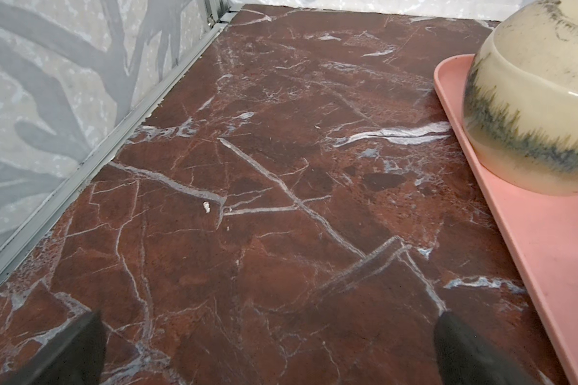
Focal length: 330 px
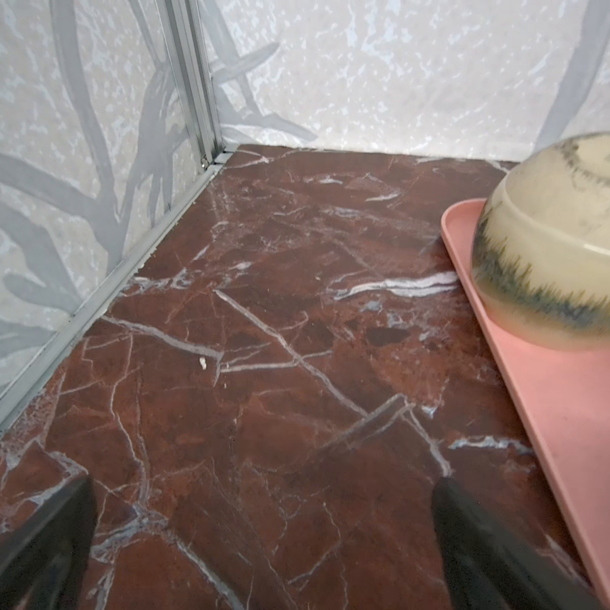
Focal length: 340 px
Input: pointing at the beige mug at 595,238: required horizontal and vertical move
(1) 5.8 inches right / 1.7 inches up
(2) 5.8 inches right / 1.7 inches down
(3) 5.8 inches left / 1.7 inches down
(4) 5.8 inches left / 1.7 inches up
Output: (1) 5.8 inches right / 1.7 inches up
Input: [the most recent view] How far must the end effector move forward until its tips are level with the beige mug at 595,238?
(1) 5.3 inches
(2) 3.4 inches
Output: (2) 3.4 inches
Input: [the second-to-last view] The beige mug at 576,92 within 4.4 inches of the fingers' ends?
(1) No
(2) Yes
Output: (1) No
